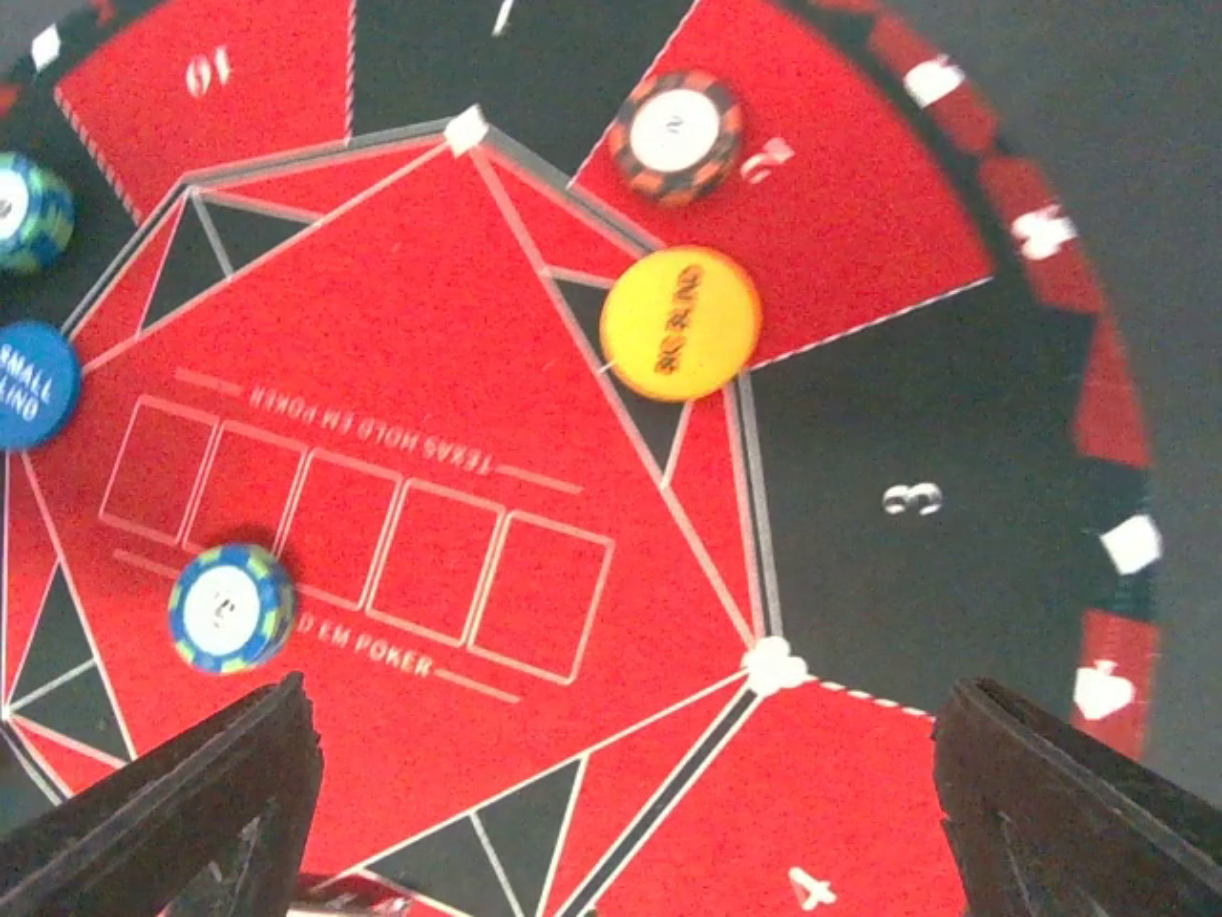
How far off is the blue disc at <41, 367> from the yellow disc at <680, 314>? Somewhere around 0.238 metres.
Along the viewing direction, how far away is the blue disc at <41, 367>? Depth: 0.276 metres.
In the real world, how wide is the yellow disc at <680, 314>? It's about 0.049 metres across.
